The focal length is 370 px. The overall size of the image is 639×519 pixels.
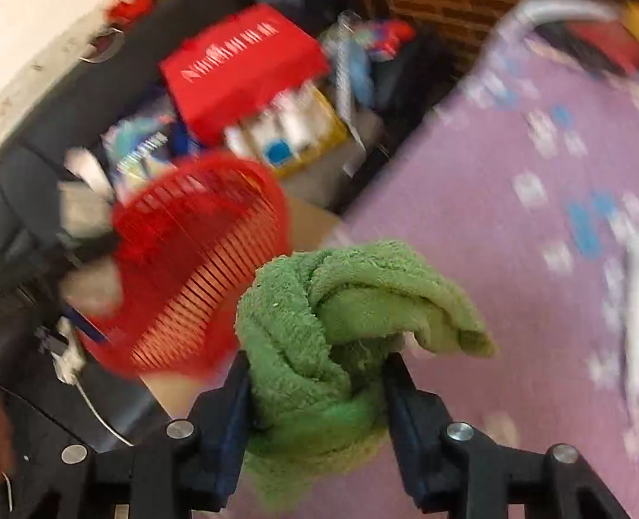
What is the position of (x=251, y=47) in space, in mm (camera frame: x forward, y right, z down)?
(762, -161, -511)

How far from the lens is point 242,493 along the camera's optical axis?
0.177 m

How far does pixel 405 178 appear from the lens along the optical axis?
0.891 ft

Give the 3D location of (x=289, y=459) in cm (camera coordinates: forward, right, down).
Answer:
(9.8, -0.9, 6.1)

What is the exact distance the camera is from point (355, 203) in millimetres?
786

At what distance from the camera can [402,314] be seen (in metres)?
0.103

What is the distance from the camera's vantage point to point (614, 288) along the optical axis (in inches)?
6.85

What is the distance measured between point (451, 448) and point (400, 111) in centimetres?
90.2

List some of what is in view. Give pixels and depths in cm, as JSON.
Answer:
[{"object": "green cloth", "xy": [340, 307], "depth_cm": 10.7}]

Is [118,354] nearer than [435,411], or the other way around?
[435,411]

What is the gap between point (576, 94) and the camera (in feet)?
0.877

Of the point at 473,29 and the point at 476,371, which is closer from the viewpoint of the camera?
the point at 476,371

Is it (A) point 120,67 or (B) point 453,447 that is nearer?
(B) point 453,447

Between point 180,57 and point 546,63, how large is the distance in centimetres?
88.3

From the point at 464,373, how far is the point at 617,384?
9.7cm

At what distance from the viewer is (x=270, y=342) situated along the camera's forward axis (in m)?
0.108

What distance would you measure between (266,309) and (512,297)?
0.520 feet

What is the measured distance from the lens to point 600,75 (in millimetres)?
270
